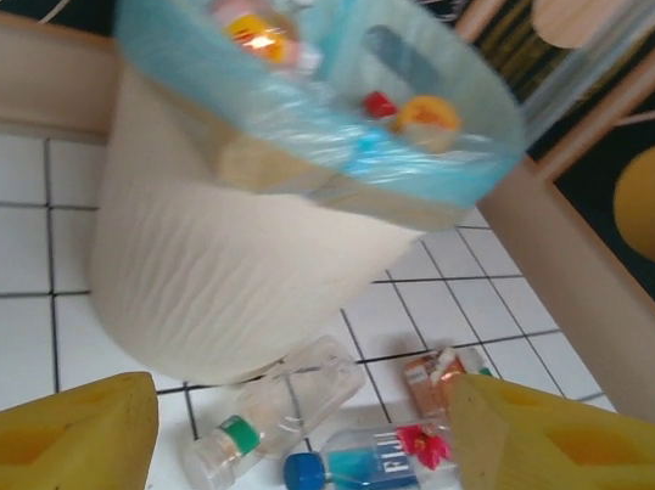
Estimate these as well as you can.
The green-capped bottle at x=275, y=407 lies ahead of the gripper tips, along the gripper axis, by 9.6 inches.
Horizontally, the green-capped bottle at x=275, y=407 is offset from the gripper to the left.
